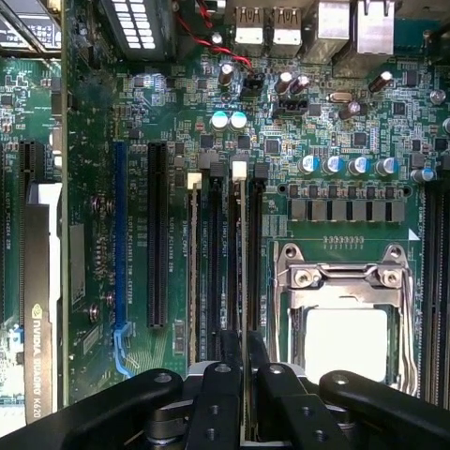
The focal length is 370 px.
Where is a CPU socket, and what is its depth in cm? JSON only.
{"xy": [345, 328], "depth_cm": 18.6}
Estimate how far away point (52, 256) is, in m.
0.116
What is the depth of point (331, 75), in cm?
18.9
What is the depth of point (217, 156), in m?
0.185
